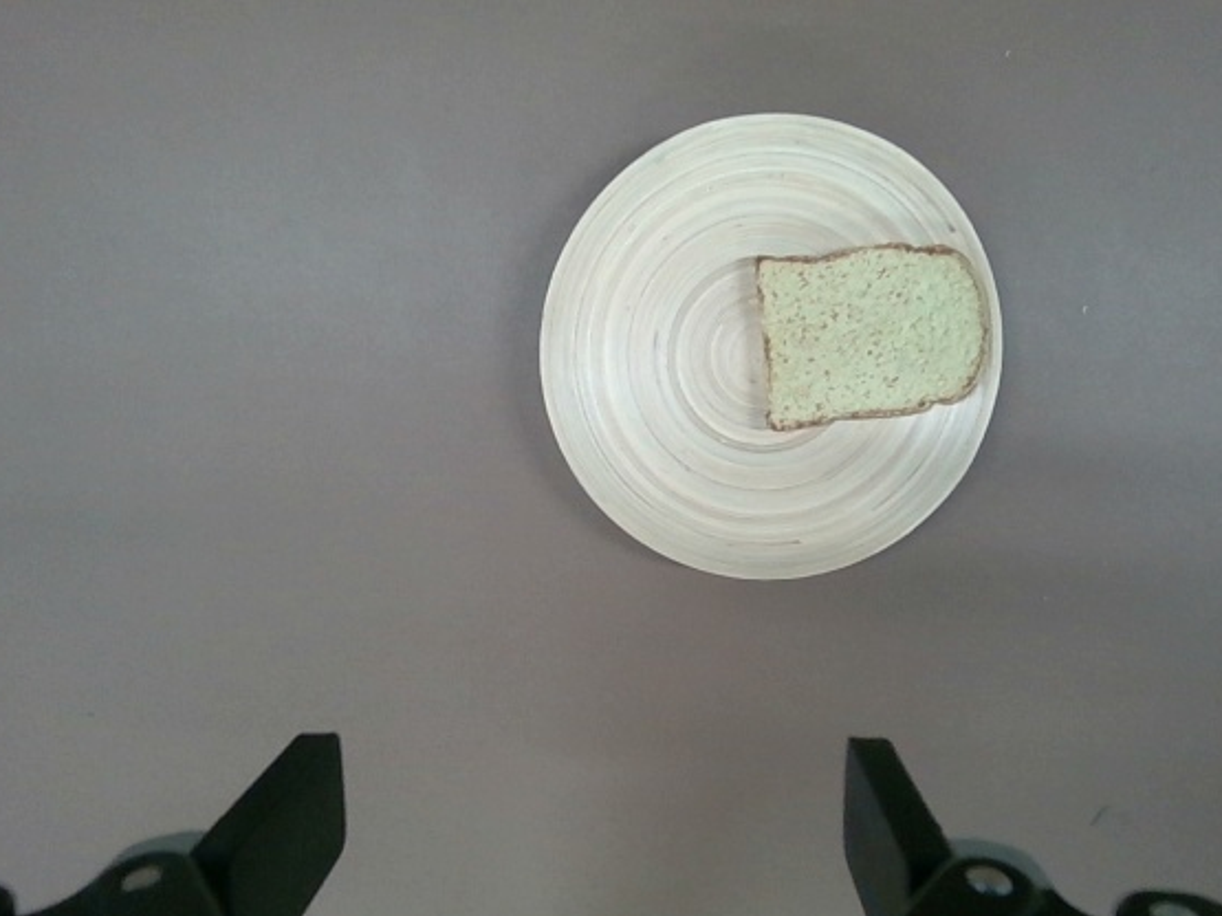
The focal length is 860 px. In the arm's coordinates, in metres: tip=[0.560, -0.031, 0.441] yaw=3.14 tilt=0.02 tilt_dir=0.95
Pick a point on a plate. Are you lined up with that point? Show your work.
Plate: at (652, 340)
Spot straight below the gripper: (640, 491)
Error right in the picture: about 0.010 m
Error up in the picture: about 0.103 m
Picture right, in the arm's axes = (cos(yaw), sin(yaw)) = (cos(3.14), sin(3.14)) = (-1.000, 0.002)
Picture up, in the arm's axes = (-sin(yaw), cos(yaw)) = (-0.002, -1.000)
Move = error right * picture right + error up * picture up = 0.010 * (-1.000, 0.002) + 0.103 * (-0.002, -1.000) = (-0.010, -0.103) m
New position = tip + move = (0.560, -0.031) + (-0.010, -0.103) = (0.550, -0.134) m
Length of the move = sqrt((-0.010)^2 + (-0.103)^2) = 0.103 m
Lined up (within 0.02 m)? 0.103 >= 0.02, so no
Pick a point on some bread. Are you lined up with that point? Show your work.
Bread: at (873, 329)
Spot straight below the gripper: (640, 491)
Error right in the picture: about 0.154 m
Error up in the picture: about 0.106 m
Picture right, in the arm's axes = (cos(yaw), sin(yaw)) = (cos(3.14), sin(3.14)) = (-1.000, 0.002)
Picture up, in the arm's axes = (-sin(yaw), cos(yaw)) = (-0.002, -1.000)
Move = error right * picture right + error up * picture up = 0.154 * (-1.000, 0.002) + 0.106 * (-0.002, -1.000) = (-0.154, -0.106) m
New position = tip + move = (0.560, -0.031) + (-0.154, -0.106) = (0.406, -0.137) m
Length of the move = sqrt((-0.154)^2 + (-0.106)^2) = 0.187 m
Lined up (within 0.02 m)? 0.187 >= 0.02, so no
